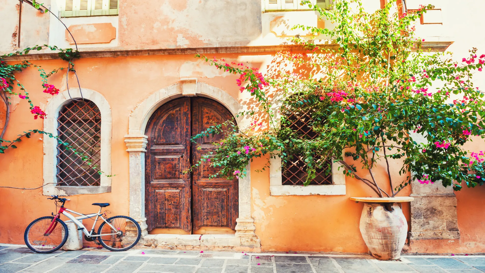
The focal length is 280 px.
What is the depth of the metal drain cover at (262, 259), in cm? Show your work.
Endpoints: (251, 258), (271, 258)
Actual span ~ 28.2 cm
Span in the image = 271 - 251 = 20 px
Distance from the camera = focal length * actual span / span in the image = 280 * 28.2 / 20 = 394.8 cm
